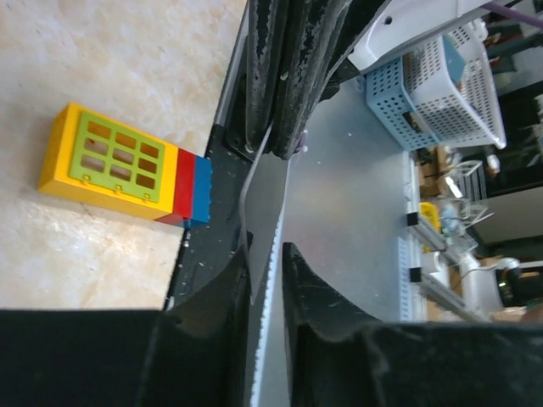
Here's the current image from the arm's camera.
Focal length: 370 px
range to pixel <453, 219> = 125.6 in
measured depth of pixel <147, 36> = 14.9 in
camera-to-card located at <263, 208> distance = 17.5 in
depth at pixel <176, 60> = 15.9 in
nearer to lens (pixel <374, 58> / pixel <235, 47>) = pixel <374, 58>
pixel <54, 31> camera range = 12.0 in
pixel <164, 92> camera distance = 14.9 in
